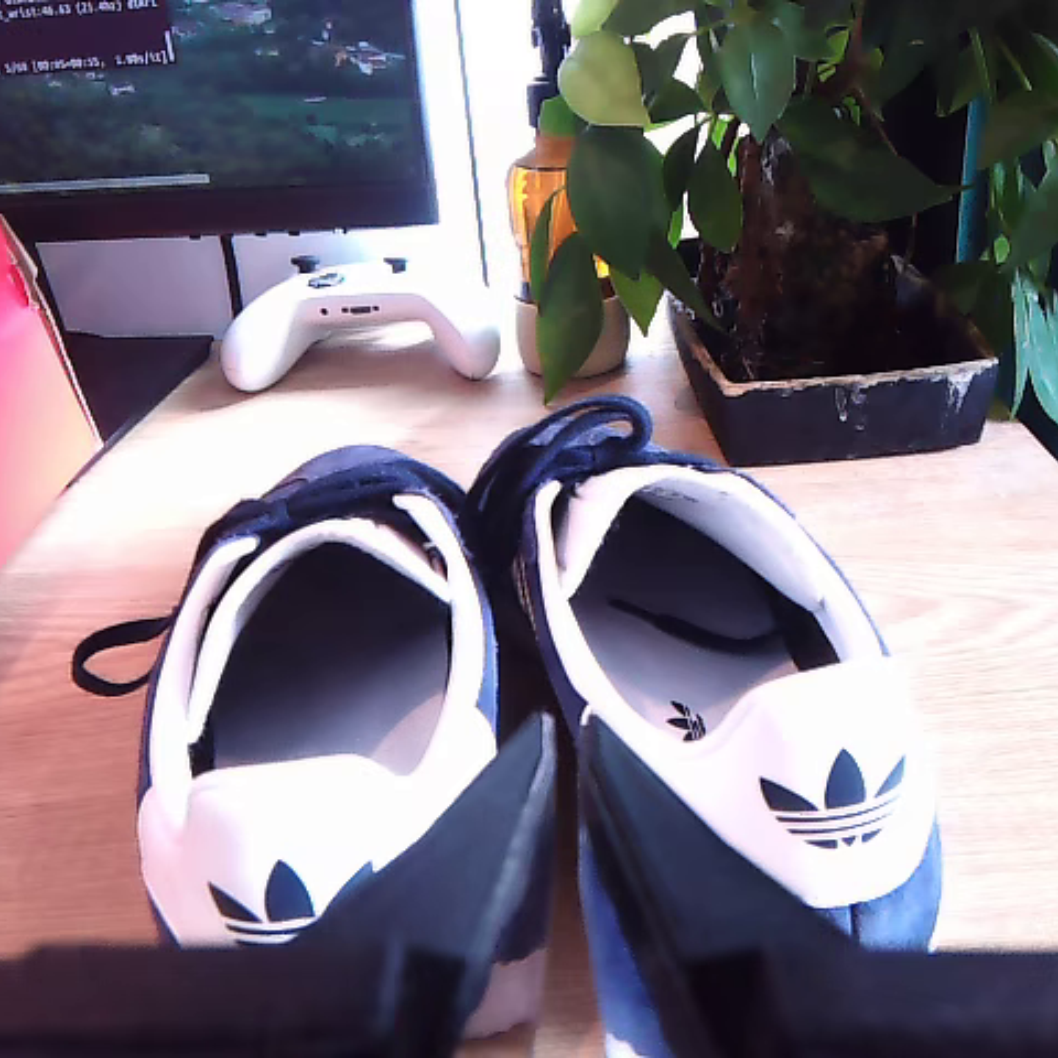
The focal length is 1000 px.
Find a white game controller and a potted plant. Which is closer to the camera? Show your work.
White game controller: at (303, 309), depth ≈ 57.0 cm
Potted plant: at (823, 351), depth ≈ 50.7 cm
Compare the depths: 50.7 < 57.0
Answer: potted plant
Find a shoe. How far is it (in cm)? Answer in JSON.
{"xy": [699, 629], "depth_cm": 32.3}
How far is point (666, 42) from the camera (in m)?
0.396
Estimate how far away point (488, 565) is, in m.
0.294
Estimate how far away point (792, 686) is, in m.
0.183
